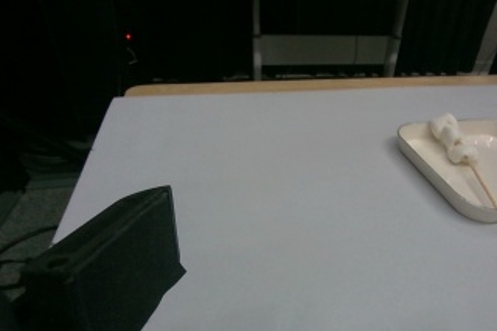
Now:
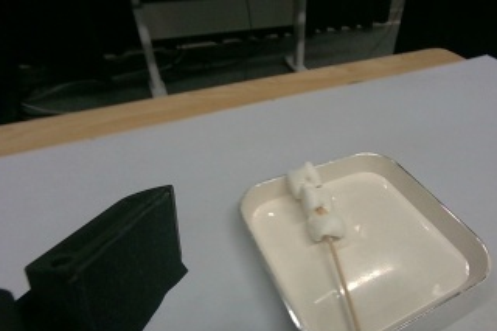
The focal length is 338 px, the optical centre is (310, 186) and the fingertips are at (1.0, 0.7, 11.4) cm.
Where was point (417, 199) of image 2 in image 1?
out of view
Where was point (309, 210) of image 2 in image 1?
[450, 142]
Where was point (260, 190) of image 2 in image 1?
[409, 129]
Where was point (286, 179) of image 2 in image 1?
[429, 123]
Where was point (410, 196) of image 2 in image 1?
out of view
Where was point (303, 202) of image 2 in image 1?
[443, 139]
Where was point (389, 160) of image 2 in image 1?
out of view
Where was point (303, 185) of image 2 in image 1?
[446, 126]
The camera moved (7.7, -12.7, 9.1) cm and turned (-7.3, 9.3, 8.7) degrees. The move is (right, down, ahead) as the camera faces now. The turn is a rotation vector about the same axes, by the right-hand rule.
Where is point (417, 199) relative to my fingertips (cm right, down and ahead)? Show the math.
Same point in image 1: out of view, so can't triangulate
Estimated depth ≈ 29.1 cm
Right of the camera = (x − centre x) × depth / focal length = (417 − 310) × 29.1 / 338 = 9.2 cm
Down from the camera = (y − centre y) × depth / focal length = (199 − 186) × 29.1 / 338 = 1.1 cm
Offset = (right, down, depth) − fingertips = (9.2, 1.1, 29.1) − (1.0, 0.7, 11.4) = (8.2, 0.4, 17.7) cm
Between the fingers? no
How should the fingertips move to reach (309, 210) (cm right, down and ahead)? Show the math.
Same point in image 1: (450, 142)
Lens distortion: small
With the camera's turn undone = (450, 142) rotated by (7.3, -9.3, -8.7) degrees = (381, 84)
Parallax in y = 84 − 210 = -126 px
Pixels from centre = 84 − 186 = -102 px
Depth = (focal length × move down − pixels from centre × move ahead) / parallax = (338 × (-12.7) − (-102) × 9.1) / (-126) = (-4292.6 − (-928.2)) / (-126) = -3364.4 / (-126) = 26.7 cm
Right of the camera = (x − centre x) × depth / focal length = (309 − 310) × 26.7 / 338 = -0.1 cm
Down from the camera = (y − centre y) × depth / focal length = (210 − 186) × 26.7 / 338 = 1.9 cm
Offset = (right, down, depth) − fingertips = (-0.1, 1.9, 26.7) − (1.0, 0.7, 11.4) = (-1.1, 1.2, 15.3) cm
Between the fingers? no
